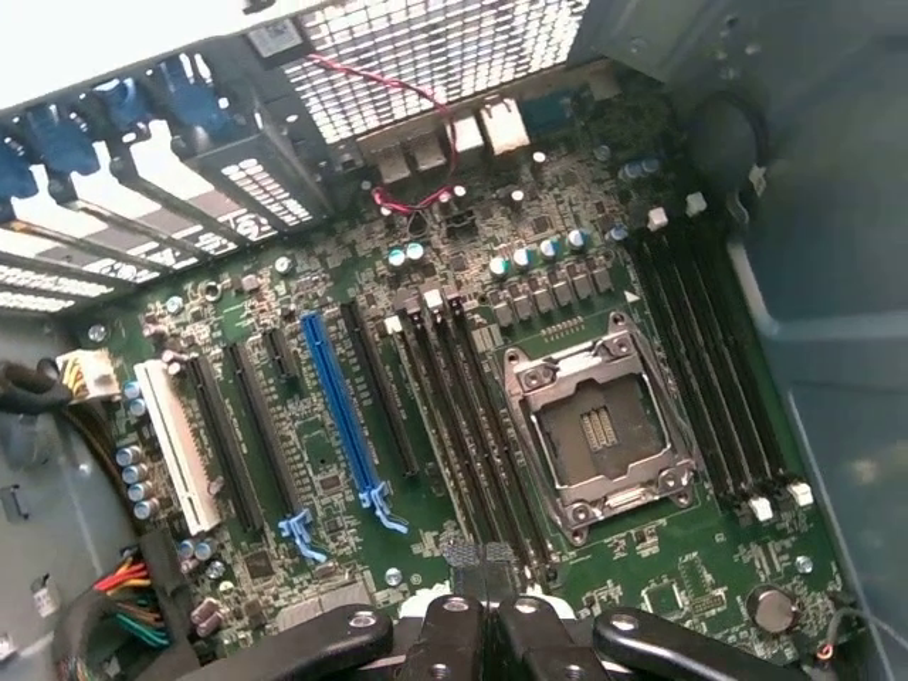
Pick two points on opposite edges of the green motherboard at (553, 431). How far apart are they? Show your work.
Physical size ≈ 31.0 cm
Opposite edges: (193, 591), (756, 342)
Size in the image = √((756 − 193)² + (591 − 342)²) = 616 px
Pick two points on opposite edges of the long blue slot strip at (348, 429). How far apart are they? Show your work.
Physical size ≈ 11.0 cm
Opposite edges: (302, 315), (389, 527)
Size in the image = √((389 − 302)² + (527 − 315)²) = 229 px
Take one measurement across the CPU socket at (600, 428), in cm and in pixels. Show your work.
Physical size ≈ 8.4 cm
Opposite edges: (571, 348), (630, 509)
Size in the image = √((630 − 571)² + (509 − 348)²) = 171 px
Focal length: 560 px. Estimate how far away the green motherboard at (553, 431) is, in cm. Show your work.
Distance = focal length × physical size / size in the image = 560 × 31.0 / 616 = 28.2 cm
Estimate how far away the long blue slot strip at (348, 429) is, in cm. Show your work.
Distance = focal length × physical size / size in the image = 560 × 11.0 / 229 = 26.9 cm
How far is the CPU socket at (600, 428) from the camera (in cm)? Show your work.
Distance = focal length × physical size / size in the image = 560 × 8.4 / 171 = 27.5 cm
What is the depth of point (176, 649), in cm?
24.5
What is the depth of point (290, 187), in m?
0.223
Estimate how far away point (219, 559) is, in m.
0.279
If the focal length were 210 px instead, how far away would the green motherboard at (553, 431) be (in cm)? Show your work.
Distance = focal length × physical size / size in the image = 210 × 31.0 / 616 = 10.6 cm
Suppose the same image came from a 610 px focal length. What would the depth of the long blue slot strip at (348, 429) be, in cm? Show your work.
Distance = focal length × physical size / size in the image = 610 × 11.0 / 229 = 29.3 cm
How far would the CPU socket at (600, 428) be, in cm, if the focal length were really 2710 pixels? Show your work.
Distance = focal length × physical size / size in the image = 2710 × 8.4 / 171 = 133.1 cm
